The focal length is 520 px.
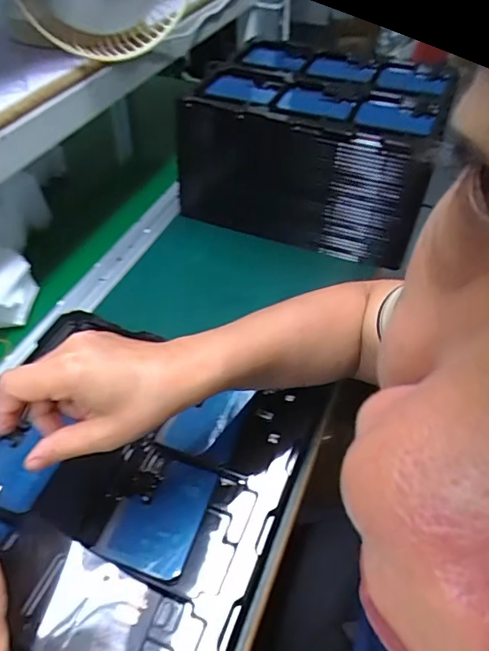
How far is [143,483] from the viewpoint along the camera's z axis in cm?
42.9

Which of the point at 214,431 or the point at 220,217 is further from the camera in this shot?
the point at 220,217

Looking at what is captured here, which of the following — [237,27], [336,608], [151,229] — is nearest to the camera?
[336,608]

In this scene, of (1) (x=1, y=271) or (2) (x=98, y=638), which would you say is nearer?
(2) (x=98, y=638)

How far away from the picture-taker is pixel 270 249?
71.9 centimetres

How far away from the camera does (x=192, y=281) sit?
0.69 m

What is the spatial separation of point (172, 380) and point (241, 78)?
0.50m

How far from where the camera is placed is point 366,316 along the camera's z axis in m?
0.45

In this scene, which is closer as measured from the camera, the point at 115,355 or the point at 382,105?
the point at 115,355

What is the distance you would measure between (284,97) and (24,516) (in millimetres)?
563

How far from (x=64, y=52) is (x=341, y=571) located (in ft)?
1.94

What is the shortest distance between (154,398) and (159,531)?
0.423ft

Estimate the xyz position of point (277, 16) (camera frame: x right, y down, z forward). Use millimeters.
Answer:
(60, -562, 939)

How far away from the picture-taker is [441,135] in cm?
59.9

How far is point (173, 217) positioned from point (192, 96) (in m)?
0.18

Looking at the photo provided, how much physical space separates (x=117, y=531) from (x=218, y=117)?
0.48 m

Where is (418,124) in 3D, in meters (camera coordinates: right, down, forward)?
(0.211, -0.245, 0.626)

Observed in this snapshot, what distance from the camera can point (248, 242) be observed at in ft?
2.39

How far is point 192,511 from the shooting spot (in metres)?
0.41

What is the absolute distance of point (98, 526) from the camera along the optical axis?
0.40 m

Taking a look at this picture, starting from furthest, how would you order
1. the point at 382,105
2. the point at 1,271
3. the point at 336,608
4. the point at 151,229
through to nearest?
the point at 151,229 > the point at 382,105 > the point at 1,271 > the point at 336,608

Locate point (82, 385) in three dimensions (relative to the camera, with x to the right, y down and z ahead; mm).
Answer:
(-99, 37, 316)

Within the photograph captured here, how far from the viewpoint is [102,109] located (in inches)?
22.99
